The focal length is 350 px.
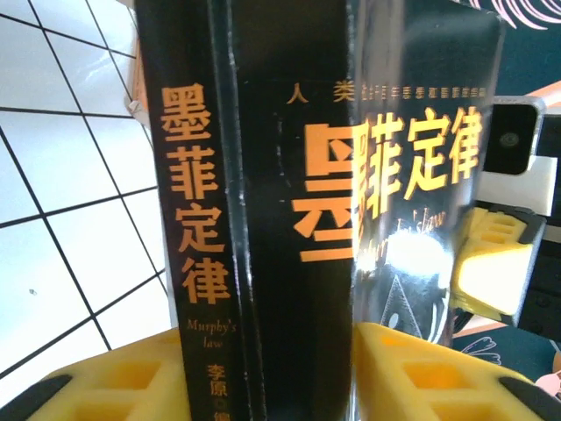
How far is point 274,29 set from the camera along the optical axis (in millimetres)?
53

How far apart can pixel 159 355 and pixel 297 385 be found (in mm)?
29

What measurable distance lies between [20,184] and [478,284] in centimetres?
34.5

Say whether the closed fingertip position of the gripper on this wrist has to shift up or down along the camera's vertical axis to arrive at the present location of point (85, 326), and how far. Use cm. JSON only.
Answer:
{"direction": "down", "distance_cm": 6.6}

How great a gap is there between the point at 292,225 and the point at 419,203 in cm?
7.3

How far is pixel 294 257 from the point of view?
0.061 m

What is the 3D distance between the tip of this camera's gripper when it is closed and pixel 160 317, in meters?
0.333

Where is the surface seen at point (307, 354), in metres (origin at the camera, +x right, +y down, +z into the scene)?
(0.005, 0.027, 0.066)

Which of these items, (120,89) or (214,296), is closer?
(214,296)

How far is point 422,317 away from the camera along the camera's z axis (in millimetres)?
140

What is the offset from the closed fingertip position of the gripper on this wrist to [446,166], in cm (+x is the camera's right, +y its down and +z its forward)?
(6.0, -5.1, 3.3)

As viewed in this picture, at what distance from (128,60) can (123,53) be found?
0.010m

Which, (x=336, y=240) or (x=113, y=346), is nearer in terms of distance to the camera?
(x=336, y=240)

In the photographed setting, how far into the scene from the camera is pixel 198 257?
61 mm

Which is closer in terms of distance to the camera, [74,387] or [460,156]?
[74,387]

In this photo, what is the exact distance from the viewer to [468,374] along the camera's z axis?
0.211 ft

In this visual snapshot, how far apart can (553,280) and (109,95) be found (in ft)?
1.585

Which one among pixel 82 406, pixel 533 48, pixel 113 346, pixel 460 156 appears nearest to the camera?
pixel 82 406

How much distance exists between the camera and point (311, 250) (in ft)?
0.201

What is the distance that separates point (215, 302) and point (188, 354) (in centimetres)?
1.2

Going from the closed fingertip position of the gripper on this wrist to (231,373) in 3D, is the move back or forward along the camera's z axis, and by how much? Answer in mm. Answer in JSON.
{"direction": "back", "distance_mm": 28}

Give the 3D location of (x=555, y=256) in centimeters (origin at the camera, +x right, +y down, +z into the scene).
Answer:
(15.7, 2.5, 19.5)

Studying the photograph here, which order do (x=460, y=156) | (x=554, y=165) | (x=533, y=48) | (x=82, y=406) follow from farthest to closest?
(x=533, y=48)
(x=554, y=165)
(x=460, y=156)
(x=82, y=406)

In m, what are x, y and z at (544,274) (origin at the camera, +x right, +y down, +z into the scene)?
(0.151, 0.035, 0.194)

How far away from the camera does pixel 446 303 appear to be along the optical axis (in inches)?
6.24

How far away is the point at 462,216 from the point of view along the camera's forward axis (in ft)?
0.485

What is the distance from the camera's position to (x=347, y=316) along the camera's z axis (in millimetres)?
65
